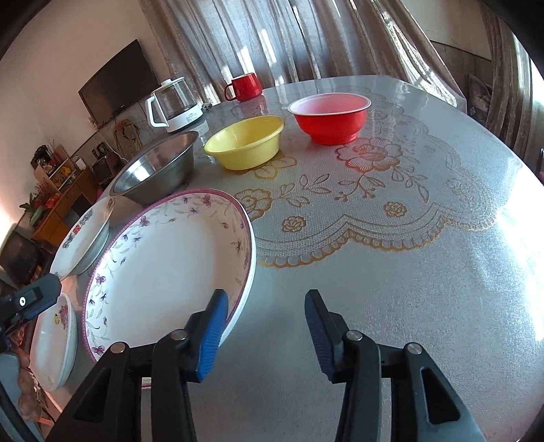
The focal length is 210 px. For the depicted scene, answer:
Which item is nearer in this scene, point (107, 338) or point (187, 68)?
point (107, 338)

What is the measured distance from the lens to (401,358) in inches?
2.29

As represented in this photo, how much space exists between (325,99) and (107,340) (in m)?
0.420

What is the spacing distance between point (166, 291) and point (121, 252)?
0.343 feet

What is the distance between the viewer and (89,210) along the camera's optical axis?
0.319 meters

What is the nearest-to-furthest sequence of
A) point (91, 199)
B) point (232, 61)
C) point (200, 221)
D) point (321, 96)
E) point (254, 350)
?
point (254, 350) → point (200, 221) → point (321, 96) → point (232, 61) → point (91, 199)

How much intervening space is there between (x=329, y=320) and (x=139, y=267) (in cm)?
20.5

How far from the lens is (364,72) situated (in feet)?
4.065

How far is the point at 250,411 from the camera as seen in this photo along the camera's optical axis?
89mm

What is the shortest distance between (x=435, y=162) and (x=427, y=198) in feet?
0.257

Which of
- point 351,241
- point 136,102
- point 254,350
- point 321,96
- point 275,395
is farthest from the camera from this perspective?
point 136,102

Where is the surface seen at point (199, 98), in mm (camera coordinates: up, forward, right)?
(1119, 1610, -638)

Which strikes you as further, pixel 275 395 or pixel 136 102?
pixel 136 102

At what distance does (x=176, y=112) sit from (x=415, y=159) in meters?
0.652

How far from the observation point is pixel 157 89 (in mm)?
490

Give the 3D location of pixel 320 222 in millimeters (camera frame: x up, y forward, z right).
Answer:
(-1, 181, 42)

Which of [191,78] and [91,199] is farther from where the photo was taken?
[91,199]

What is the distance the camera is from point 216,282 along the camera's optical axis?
159mm

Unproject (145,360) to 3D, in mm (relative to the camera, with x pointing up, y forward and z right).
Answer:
(-52, 57, -48)

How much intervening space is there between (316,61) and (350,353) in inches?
74.06

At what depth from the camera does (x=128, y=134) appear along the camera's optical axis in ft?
5.838

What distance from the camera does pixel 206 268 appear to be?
172 mm

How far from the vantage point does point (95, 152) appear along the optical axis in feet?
6.166
